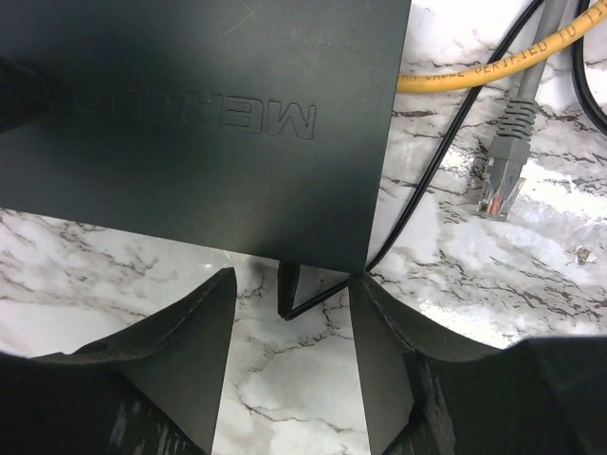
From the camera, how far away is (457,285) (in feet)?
0.506

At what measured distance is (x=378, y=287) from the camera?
11.9 cm

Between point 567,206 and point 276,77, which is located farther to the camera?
point 567,206

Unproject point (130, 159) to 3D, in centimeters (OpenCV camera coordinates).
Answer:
(-6.5, -2.6, 13.7)

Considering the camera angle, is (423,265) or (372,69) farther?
(423,265)

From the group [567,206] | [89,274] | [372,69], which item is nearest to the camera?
[372,69]

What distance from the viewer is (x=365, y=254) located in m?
0.129

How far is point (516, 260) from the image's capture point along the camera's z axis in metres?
0.149

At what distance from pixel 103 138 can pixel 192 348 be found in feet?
0.298

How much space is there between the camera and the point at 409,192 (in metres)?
0.150

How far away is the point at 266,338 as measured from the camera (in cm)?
17.3

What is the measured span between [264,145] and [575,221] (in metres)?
0.122

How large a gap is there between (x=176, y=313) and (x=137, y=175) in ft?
0.213

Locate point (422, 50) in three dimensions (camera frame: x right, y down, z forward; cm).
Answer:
(4.4, -6.8, 14.0)

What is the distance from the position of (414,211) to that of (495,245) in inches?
1.37

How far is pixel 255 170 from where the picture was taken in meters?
0.129

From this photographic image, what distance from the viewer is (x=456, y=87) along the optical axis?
0.132 metres
